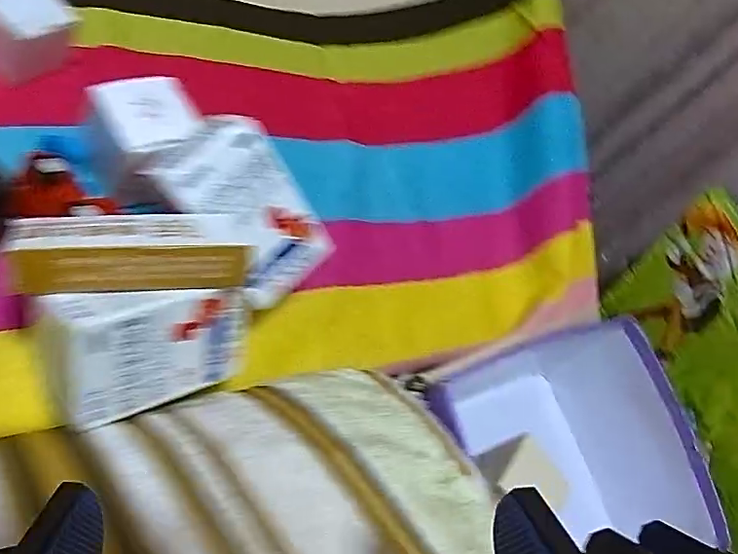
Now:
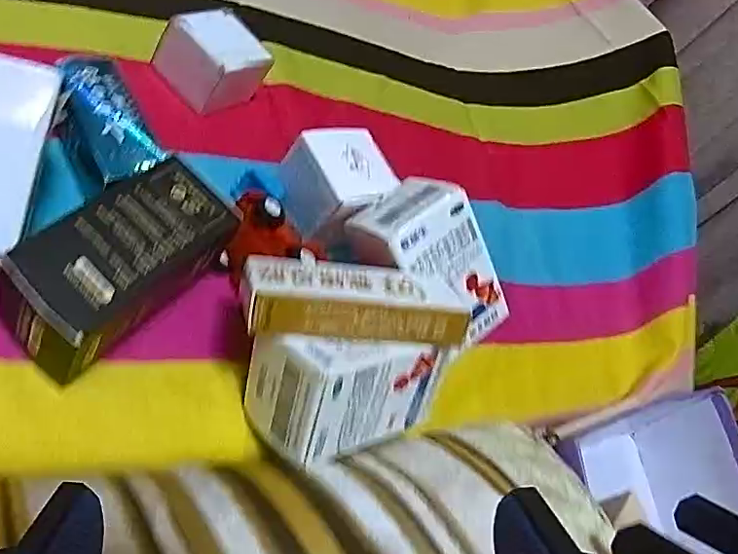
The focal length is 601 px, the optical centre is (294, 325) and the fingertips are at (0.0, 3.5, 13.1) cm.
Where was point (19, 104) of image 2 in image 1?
out of view
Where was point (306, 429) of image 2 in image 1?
[77, 389]
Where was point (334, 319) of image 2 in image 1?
[96, 269]
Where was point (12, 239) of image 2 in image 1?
out of view
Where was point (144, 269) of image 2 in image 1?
out of view
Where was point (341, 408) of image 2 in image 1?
[113, 363]
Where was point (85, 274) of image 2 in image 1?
out of view
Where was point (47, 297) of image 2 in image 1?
out of view
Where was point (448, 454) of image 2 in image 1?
[260, 407]
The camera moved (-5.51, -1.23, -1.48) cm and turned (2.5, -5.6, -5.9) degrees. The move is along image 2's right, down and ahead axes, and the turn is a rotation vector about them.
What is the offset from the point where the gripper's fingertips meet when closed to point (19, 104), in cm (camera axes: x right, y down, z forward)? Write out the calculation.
Match in image 1: out of view, so can't triangulate
Estimated depth ≈ 17.1 cm
Right of the camera ≈ -8.9 cm
Down from the camera ≈ -7.2 cm
From the fingertips = (right, down, depth) − fingertips = (-8.9, -7.2, 17.1) − (0.0, 3.5, 13.1) = (-8.9, -10.7, 4.0) cm
Would the fingertips close on that exact spot? no
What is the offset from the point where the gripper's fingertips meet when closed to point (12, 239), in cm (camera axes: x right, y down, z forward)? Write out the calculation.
Match in image 1: out of view, so can't triangulate
Estimated depth ≈ 17.5 cm
Right of the camera ≈ -9.0 cm
Down from the camera ≈ -2.8 cm
From the fingertips = (right, down, depth) − fingertips = (-9.0, -2.8, 17.5) − (0.0, 3.5, 13.1) = (-9.0, -6.3, 4.4) cm
Would the fingertips close on that exact spot? no
